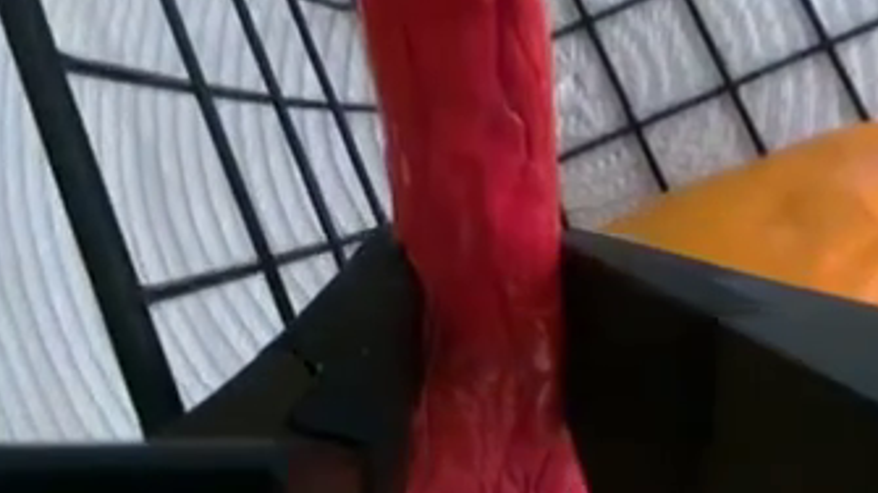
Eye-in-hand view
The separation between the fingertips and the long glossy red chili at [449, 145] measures 3 centimetres.
